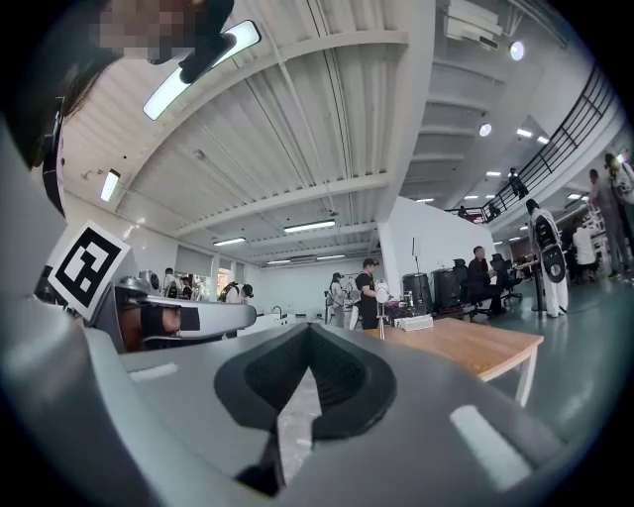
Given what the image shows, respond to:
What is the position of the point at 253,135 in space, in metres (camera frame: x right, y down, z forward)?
(-0.748, -1.415, 1.534)

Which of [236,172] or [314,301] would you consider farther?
[314,301]

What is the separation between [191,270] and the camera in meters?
4.013

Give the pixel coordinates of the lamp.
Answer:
(381, 301)

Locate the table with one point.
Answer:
[476, 347]

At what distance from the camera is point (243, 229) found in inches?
161.02

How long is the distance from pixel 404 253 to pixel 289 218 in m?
3.209

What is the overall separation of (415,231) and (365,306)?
305.8 cm

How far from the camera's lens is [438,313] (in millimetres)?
2887

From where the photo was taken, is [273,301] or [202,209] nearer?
[202,209]

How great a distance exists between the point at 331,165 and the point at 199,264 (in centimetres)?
498.0

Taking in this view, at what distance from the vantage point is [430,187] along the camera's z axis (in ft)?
22.403

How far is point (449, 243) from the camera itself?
11.406ft

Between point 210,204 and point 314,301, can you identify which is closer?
point 210,204

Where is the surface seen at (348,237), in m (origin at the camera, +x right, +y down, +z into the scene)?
(1.219, -0.374, 5.063)

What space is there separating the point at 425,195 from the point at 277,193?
328.53 inches

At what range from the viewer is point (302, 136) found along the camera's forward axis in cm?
163.3

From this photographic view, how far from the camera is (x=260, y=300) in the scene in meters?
5.823

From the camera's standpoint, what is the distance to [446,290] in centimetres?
288.7
